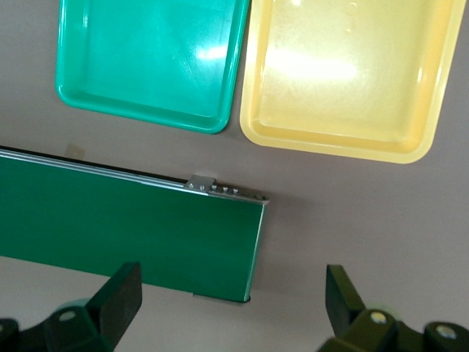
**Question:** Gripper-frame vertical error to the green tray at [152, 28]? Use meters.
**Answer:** up by 0.208 meters

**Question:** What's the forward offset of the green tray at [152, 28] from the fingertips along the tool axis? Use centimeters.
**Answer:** about 30.9 centimeters

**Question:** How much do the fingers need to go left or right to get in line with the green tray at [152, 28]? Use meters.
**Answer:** left by 0.134 meters

